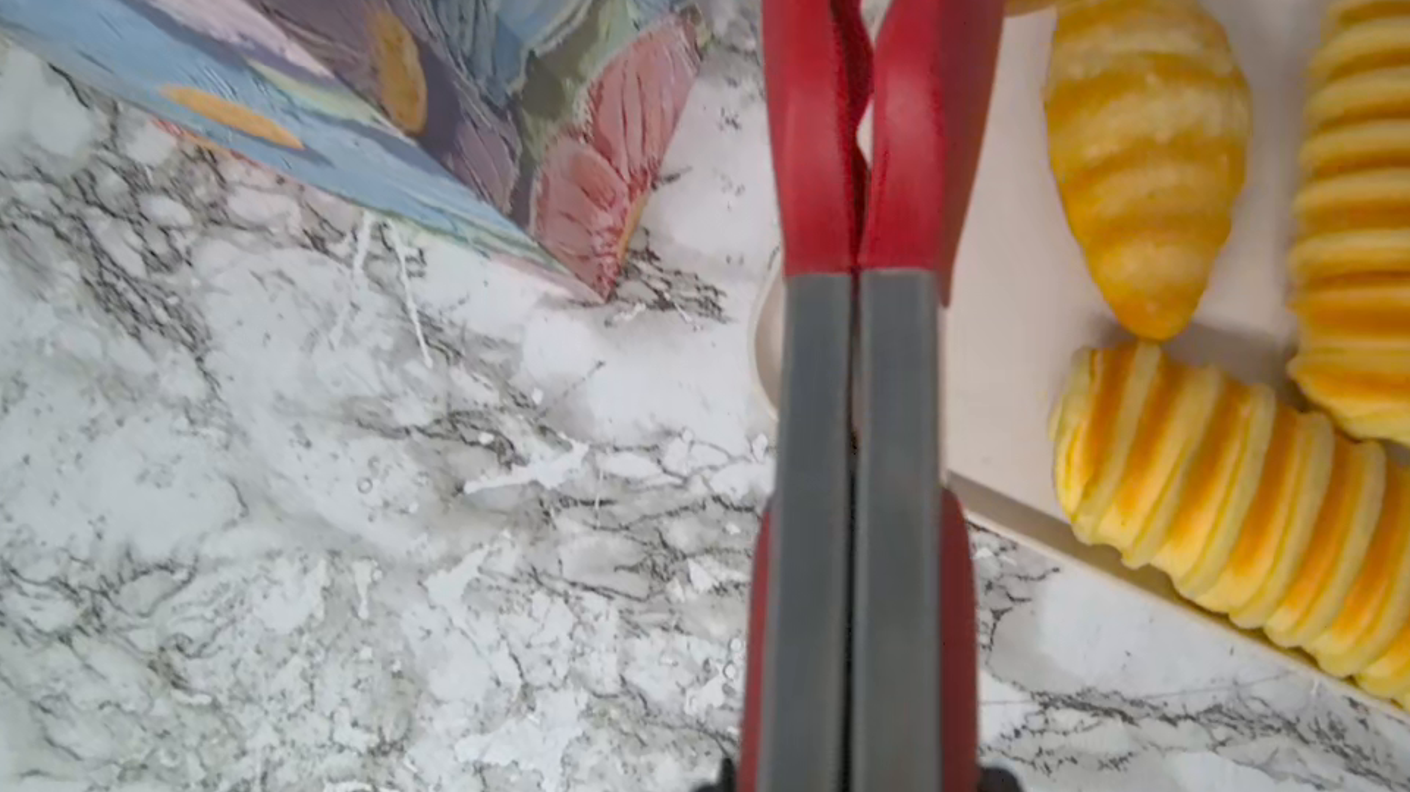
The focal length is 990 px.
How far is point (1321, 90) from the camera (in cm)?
32.9
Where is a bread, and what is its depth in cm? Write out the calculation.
Location: (1143, 96)
Endpoints: (1049, 140), (1246, 140)
Apparent size = 1246 - 1049 = 197 px
Real size: about 6.3 cm
Distance = focal length * real size / apparent size = 990 * 6.3 / 197 = 31.7 cm
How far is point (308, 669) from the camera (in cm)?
35.5
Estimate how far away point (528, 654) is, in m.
0.348
